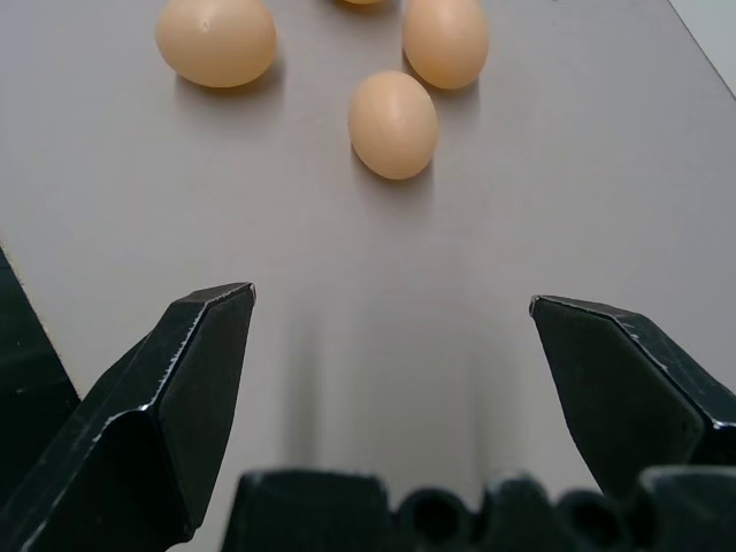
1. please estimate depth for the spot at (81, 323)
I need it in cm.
17.6 centimetres
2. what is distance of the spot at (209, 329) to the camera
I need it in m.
0.072 metres
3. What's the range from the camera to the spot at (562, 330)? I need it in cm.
8.9 centimetres
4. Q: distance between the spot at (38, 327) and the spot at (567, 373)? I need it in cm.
18.5 centimetres
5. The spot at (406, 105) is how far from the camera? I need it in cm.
17.9 centimetres
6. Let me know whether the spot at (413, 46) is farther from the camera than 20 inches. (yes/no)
no
